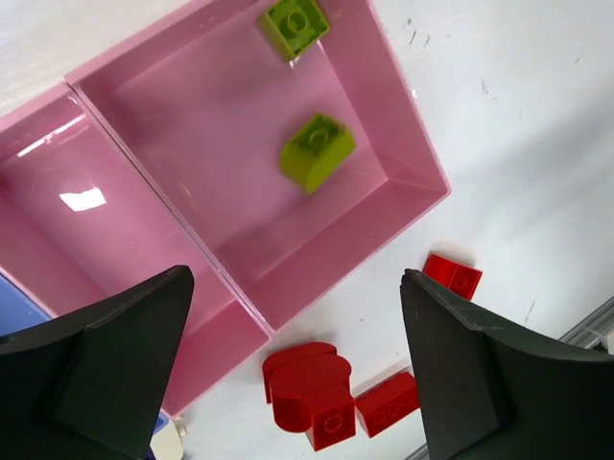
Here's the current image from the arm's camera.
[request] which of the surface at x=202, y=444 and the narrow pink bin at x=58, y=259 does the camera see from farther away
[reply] The surface at x=202, y=444
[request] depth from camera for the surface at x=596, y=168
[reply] Roughly 16.3 inches
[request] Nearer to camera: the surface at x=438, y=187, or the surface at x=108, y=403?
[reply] The surface at x=108, y=403
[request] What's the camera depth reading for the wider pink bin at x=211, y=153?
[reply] Roughly 9.9 inches
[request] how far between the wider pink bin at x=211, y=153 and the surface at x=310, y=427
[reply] Roughly 7.6 inches
